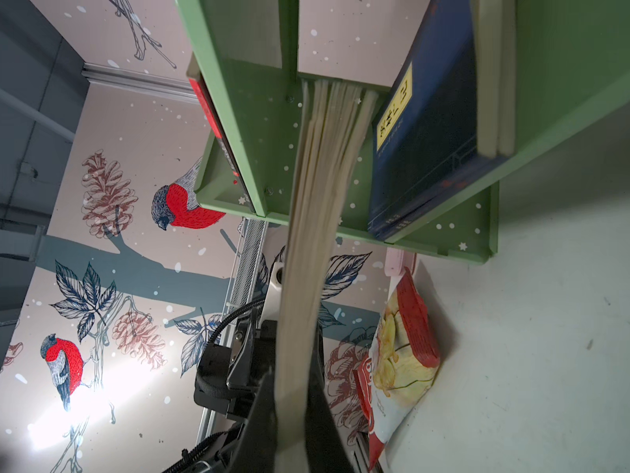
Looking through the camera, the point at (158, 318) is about 669 millimetres away.
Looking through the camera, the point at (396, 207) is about 231 millimetres away.
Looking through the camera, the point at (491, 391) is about 292 millimetres away.
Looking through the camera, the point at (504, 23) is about 148 millimetres away.
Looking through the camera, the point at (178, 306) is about 677 millimetres away.
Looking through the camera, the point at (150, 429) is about 634 millimetres away.
